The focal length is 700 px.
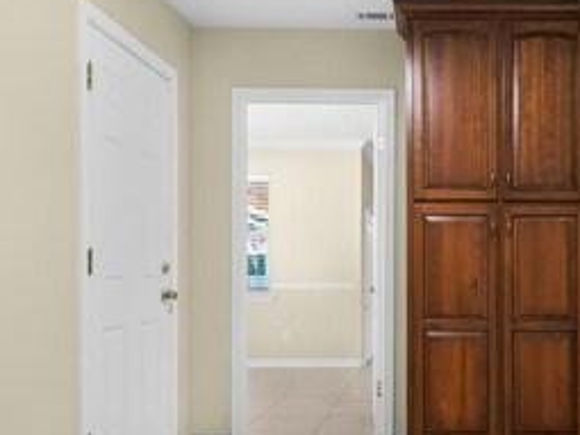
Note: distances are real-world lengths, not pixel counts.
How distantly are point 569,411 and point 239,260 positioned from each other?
211 centimetres

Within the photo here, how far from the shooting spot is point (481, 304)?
3619 millimetres

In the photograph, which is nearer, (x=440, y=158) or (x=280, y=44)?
(x=440, y=158)

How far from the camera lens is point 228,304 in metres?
4.37

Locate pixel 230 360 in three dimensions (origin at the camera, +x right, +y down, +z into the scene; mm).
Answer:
(-326, 865, 4338)

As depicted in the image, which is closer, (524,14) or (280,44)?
(524,14)

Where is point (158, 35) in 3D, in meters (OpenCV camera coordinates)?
(-0.64, -0.94, 4.00)

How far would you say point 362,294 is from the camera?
25.9 feet

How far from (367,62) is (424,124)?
73 cm

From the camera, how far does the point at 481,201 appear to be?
3.66 metres

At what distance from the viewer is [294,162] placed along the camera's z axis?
821 centimetres

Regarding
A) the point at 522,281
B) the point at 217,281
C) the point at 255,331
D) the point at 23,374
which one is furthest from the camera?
the point at 255,331

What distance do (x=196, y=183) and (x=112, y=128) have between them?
1.04 metres

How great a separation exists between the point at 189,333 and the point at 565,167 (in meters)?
2.37

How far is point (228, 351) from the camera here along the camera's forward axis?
435 centimetres

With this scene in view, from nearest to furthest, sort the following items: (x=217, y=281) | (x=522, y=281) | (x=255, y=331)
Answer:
(x=522, y=281), (x=217, y=281), (x=255, y=331)

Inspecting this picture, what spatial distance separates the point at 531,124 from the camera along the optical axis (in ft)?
11.9

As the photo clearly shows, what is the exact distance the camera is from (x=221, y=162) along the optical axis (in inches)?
175

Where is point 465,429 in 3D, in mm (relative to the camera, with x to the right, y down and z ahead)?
(935, 1136, 3596)

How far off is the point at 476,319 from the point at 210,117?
2.02 meters

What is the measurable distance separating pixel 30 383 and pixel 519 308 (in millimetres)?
2273

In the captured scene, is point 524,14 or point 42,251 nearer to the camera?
point 42,251

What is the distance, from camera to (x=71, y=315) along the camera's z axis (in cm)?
302
